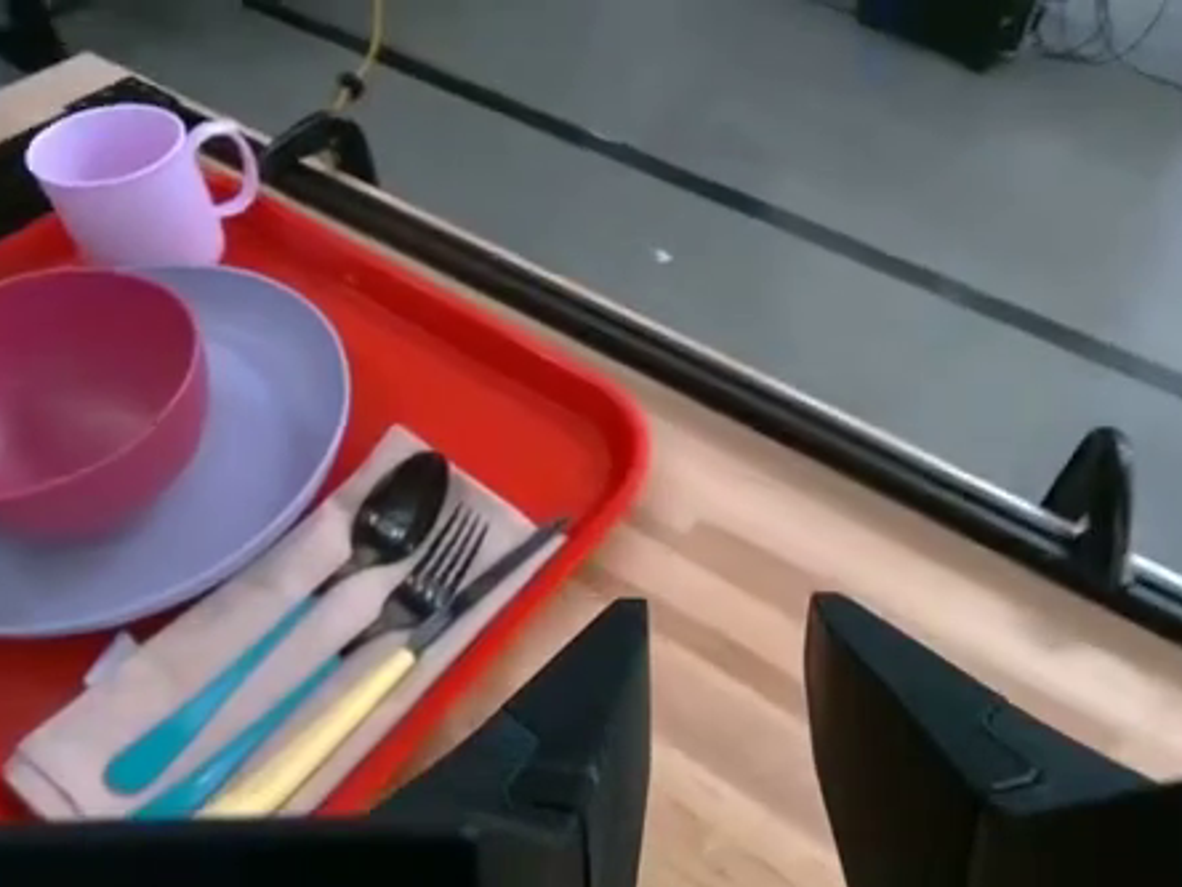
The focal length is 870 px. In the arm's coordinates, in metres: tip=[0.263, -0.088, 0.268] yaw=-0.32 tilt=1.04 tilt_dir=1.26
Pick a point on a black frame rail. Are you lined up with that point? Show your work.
Black frame rail: at (943, 507)
Spot straight below the gripper: below the image
Gap right in the image ≈ 0.146 m
Gap up in the image ≈ 0.228 m
Image right, in the arm's axes = (cos(yaw), sin(yaw)) = (cos(-0.32), sin(-0.32)) = (0.949, -0.315)
Image up, in the arm's axes = (-sin(yaw), cos(yaw)) = (0.315, 0.949)
Move = gap right × image right + gap up × image up = 0.146 × (0.949, -0.315) + 0.228 × (0.315, 0.949) = (0.210, 0.170) m
Target = tip + move = (0.263, -0.088) + (0.210, 0.170) = (0.473, 0.082) m
Distance to move = √(0.210² + 0.170²) = 0.270 m
Lined up (within 0.02 m)? 0.270 ≥ 0.02, so no
